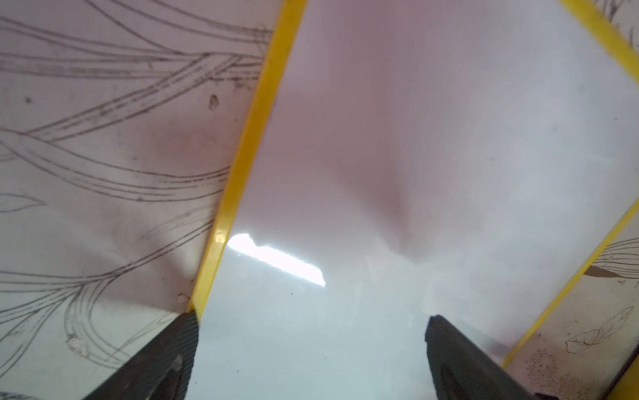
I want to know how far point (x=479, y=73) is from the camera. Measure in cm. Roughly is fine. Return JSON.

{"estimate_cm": 9}

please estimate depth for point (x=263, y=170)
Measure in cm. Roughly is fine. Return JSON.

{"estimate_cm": 8}

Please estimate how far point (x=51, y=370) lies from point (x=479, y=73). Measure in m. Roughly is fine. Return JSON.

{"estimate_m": 0.19}

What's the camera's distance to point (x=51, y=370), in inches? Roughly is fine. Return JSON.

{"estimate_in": 4}

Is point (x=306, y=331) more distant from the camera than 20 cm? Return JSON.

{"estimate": false}

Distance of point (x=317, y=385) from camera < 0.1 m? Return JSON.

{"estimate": false}

